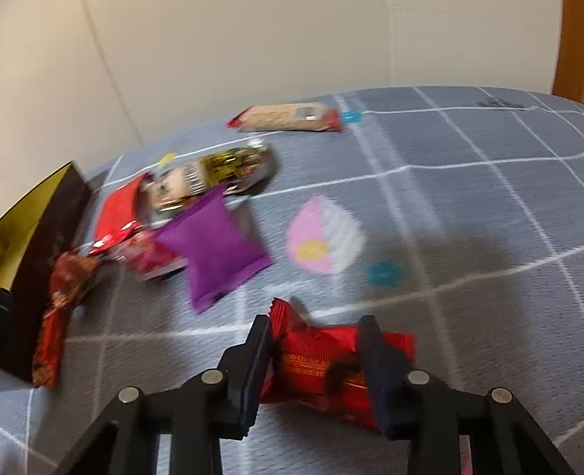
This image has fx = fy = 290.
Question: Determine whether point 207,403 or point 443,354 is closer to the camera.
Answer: Point 207,403

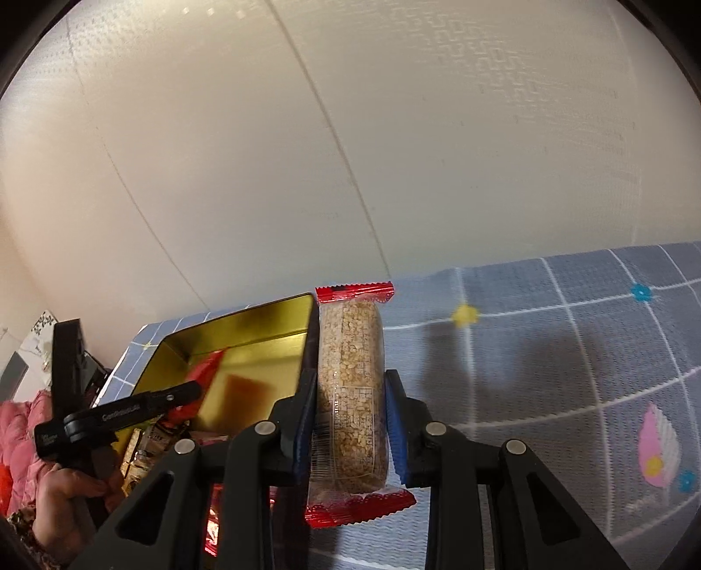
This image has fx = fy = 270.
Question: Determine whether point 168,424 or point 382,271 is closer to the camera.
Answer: Point 168,424

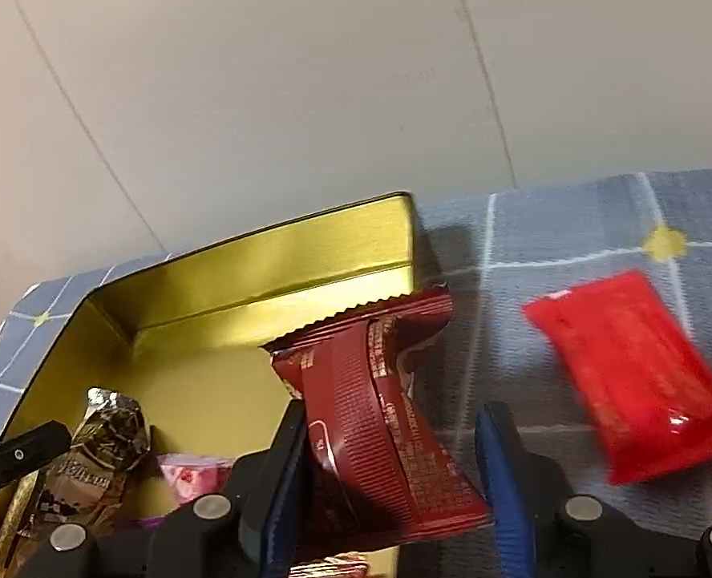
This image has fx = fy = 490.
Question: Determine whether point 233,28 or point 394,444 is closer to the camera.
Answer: Point 394,444

